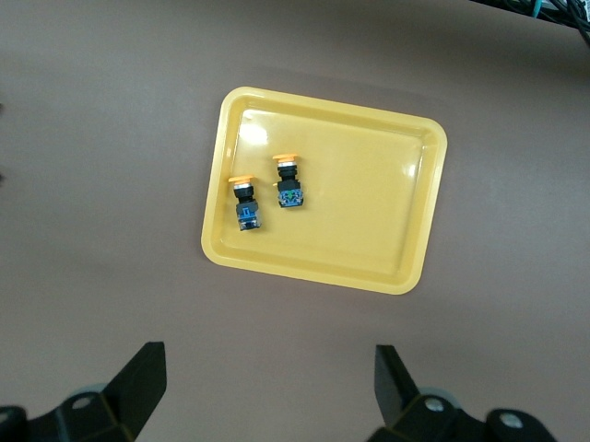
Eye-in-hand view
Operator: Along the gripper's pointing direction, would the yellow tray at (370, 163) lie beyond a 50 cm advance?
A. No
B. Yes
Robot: A
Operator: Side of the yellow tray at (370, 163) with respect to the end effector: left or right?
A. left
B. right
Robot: B
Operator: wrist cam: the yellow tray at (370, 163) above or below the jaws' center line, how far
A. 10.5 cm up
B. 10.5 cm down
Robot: A
